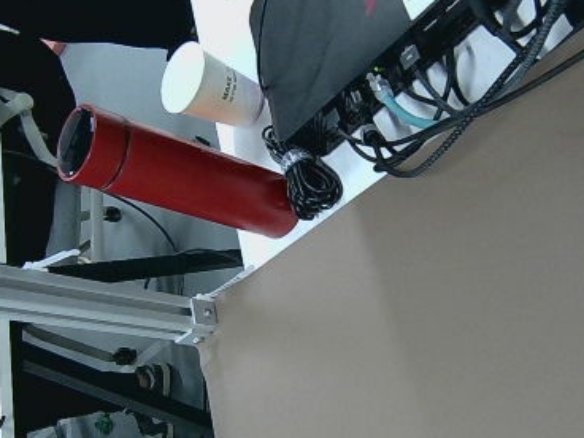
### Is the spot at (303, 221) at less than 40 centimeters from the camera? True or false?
false

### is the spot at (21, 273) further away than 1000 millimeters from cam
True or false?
false

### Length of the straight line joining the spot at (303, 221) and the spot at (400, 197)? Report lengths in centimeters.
18.4

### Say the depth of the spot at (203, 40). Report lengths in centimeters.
89.8

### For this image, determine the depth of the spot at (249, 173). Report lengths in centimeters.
67.5

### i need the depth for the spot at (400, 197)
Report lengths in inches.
20.8

